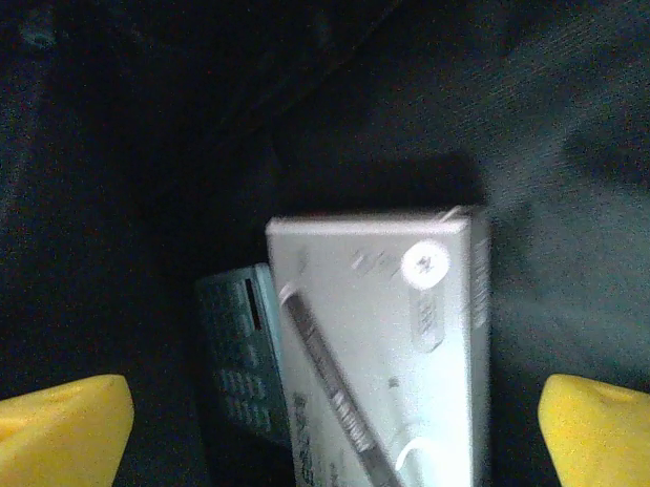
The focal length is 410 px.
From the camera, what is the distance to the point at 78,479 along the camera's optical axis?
78mm

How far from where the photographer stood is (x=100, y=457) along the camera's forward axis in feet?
0.277

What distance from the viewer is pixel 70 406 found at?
0.251ft

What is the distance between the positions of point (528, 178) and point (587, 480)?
7.8 centimetres

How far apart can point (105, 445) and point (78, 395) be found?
0.045ft

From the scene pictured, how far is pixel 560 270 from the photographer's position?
0.117 m

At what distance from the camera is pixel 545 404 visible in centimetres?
9.2

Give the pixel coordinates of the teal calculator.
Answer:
(240,350)

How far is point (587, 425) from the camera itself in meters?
0.077

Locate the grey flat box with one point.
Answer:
(388, 350)

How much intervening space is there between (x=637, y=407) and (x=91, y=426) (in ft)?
0.337

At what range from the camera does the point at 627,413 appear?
7.1cm

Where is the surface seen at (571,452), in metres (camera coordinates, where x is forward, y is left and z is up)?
(0.082, -0.050, -0.043)

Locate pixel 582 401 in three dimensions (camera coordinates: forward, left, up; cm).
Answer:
(7.8, -5.0, -3.1)

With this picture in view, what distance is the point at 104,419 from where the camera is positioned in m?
0.085

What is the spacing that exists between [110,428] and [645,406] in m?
0.105
